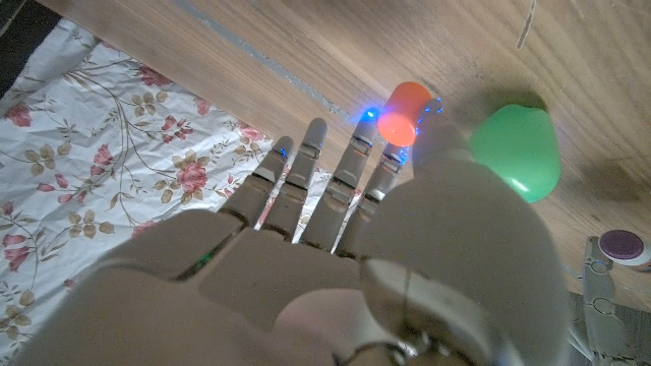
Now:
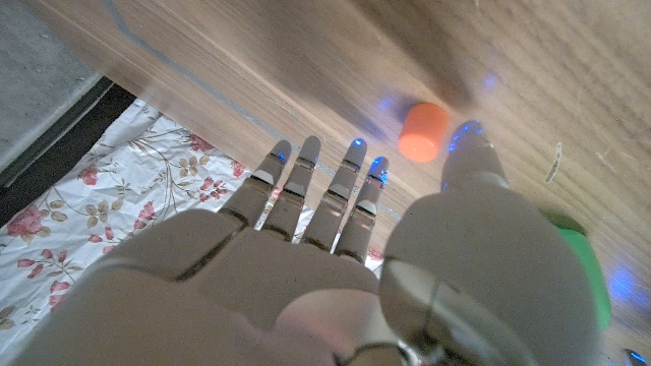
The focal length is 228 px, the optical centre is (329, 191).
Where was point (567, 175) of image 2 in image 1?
[538, 32]
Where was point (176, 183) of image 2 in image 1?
[132, 123]
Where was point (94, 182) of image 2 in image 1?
[27, 123]
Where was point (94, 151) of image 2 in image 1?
[19, 87]
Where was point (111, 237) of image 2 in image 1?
[65, 185]
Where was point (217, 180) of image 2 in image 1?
[180, 119]
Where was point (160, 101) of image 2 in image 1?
[95, 18]
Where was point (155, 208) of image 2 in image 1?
[112, 152]
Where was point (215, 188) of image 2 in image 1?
[178, 128]
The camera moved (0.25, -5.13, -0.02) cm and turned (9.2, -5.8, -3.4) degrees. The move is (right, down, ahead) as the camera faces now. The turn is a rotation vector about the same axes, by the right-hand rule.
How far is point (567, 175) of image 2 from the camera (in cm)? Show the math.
Match in image 1: (538, 32)
Lens distortion: small, but non-square pixels can throw off triangulation
Estimated depth ≈ 14.1 cm
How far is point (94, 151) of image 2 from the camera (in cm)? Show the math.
Match in image 1: (19, 87)
Lens distortion: small, but non-square pixels can throw off triangulation
Estimated depth ≈ 45.9 cm
